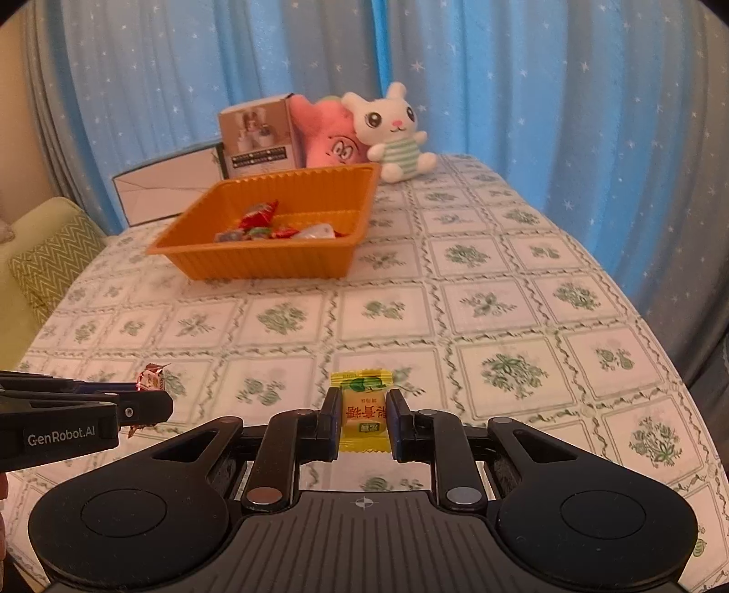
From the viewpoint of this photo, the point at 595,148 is 0.602 metres away.
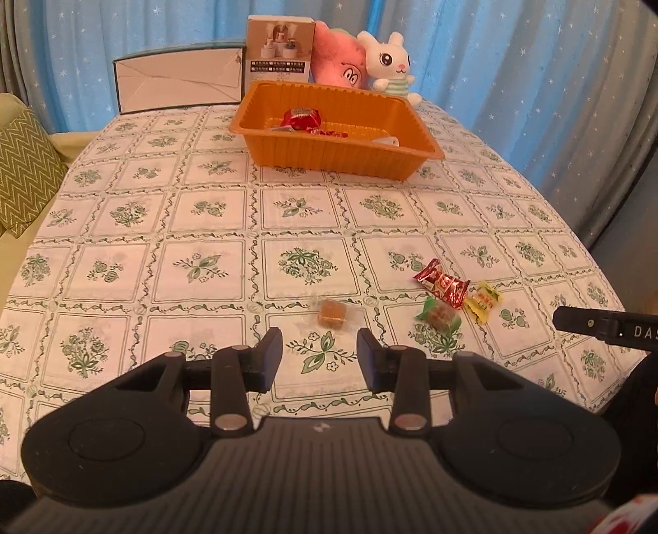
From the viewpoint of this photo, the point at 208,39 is 0.704 metres away.
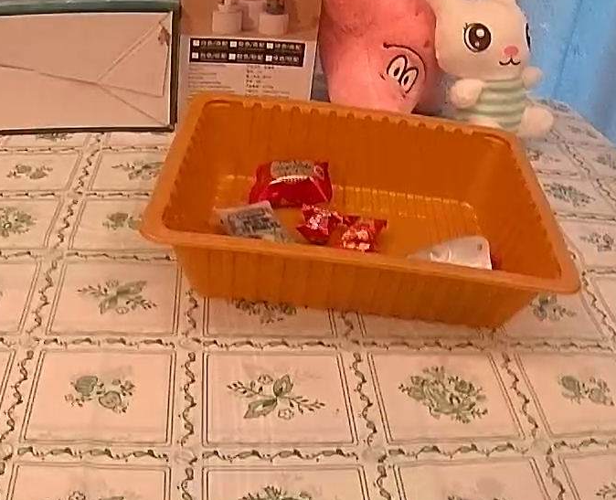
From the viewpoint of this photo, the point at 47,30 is 0.584 metres away.
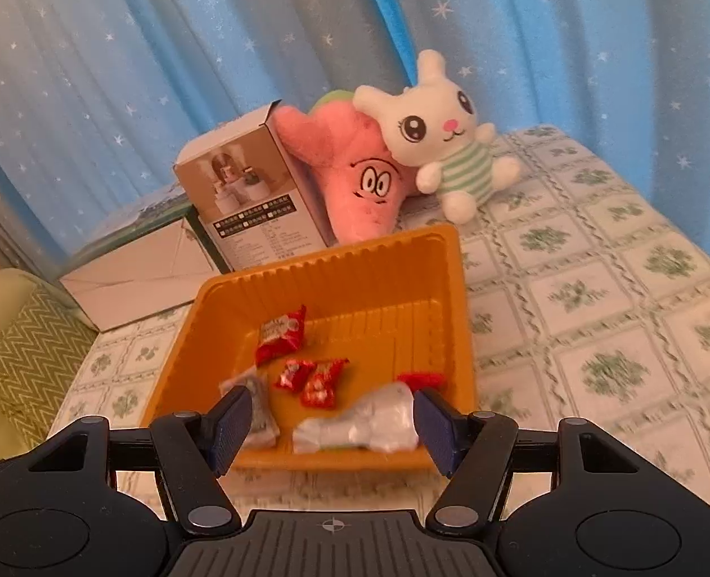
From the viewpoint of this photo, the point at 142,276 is 0.539 metres away.
